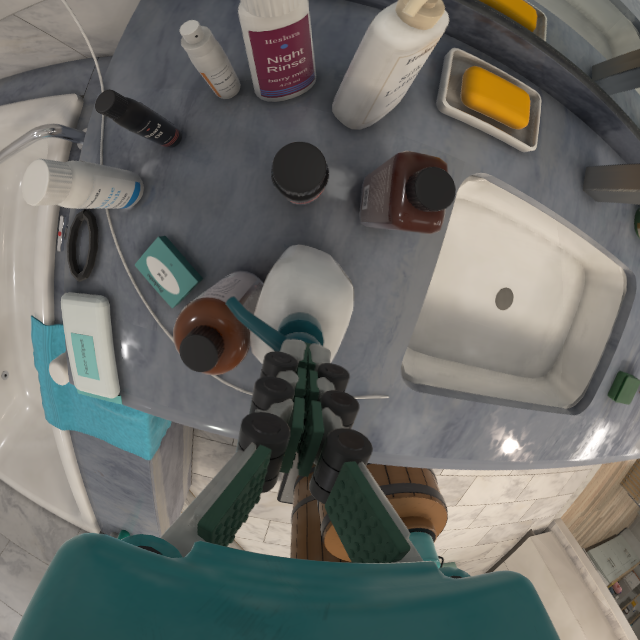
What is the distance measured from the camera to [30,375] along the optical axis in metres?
1.113

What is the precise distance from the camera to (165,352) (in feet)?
1.284

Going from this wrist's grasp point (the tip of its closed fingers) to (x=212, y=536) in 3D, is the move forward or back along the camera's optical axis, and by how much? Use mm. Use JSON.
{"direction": "back", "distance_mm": 97}

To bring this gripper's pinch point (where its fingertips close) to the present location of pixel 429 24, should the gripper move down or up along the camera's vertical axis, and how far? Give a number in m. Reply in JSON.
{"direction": "up", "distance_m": 0.220}

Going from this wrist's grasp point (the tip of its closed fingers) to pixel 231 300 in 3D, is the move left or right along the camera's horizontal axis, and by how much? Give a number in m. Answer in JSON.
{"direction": "left", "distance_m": 0.038}

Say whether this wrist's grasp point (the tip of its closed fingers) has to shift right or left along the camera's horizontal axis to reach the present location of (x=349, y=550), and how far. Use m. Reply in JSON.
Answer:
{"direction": "right", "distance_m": 0.017}

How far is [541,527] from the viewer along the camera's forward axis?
2061 mm

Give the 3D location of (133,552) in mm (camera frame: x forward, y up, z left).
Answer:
(29, -32, 26)

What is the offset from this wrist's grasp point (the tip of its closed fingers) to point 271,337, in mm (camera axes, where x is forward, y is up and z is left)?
(12, 18, 17)

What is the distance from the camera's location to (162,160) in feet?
1.030

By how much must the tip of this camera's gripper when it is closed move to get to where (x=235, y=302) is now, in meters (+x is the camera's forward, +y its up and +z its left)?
(0.012, 0.036, 0.036)

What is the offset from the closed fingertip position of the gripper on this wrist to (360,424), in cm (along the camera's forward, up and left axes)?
(29.2, -12.8, -6.8)

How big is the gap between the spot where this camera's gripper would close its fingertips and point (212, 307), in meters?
0.112

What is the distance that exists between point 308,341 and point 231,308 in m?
0.044

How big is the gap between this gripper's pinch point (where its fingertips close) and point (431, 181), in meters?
0.146

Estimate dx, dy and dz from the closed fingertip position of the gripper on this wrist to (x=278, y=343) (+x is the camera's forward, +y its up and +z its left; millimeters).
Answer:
(13, 15, 13)

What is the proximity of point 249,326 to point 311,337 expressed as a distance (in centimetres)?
3.4

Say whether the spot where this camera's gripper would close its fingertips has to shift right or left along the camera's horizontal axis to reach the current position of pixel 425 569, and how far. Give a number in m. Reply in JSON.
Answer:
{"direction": "right", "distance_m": 0.028}

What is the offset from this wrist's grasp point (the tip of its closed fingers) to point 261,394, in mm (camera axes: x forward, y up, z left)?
(-44, 1, 11)
